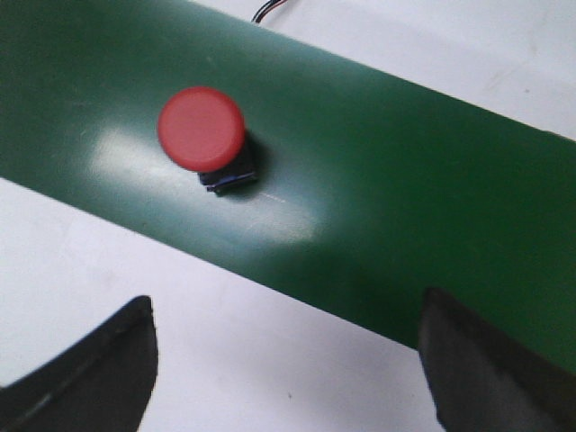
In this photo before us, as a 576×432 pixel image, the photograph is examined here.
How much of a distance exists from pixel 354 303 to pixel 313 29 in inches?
8.19

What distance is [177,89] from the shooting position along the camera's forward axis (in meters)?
0.269

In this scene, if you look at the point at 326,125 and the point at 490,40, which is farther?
the point at 490,40

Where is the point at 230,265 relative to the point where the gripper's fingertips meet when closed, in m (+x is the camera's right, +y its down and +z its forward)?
(-0.035, 0.003, 0.143)

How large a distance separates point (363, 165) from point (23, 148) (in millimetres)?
203

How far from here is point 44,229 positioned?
1.095 ft

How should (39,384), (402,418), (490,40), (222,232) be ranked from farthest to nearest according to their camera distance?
1. (490,40)
2. (402,418)
3. (222,232)
4. (39,384)

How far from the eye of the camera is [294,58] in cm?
26.9

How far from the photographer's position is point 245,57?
10.64 inches

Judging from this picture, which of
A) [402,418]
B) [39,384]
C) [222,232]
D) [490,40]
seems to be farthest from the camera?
[490,40]

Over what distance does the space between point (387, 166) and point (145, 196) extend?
145mm

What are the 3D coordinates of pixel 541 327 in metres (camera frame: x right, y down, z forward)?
(0.146, 0.069, 0.255)

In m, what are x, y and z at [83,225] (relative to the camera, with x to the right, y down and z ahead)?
(-0.151, 0.015, 0.333)

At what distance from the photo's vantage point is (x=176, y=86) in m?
0.269

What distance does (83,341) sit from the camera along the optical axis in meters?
0.087

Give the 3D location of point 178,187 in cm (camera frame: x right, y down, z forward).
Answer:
(-6.4, -1.1, 26.4)

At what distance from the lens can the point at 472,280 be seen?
0.844 feet

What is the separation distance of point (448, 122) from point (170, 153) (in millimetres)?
172

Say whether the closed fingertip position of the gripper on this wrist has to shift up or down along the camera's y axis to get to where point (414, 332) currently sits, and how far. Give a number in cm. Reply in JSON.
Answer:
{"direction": "down", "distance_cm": 4.1}

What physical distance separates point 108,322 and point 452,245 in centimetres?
21.2

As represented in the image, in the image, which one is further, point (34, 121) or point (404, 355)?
point (404, 355)

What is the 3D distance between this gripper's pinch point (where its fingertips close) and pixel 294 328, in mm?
216

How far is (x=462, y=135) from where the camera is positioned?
0.264m

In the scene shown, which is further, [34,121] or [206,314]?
[206,314]

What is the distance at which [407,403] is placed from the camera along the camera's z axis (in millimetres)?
319

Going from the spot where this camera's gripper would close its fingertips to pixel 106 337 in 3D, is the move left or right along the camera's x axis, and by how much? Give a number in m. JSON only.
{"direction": "left", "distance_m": 0.039}
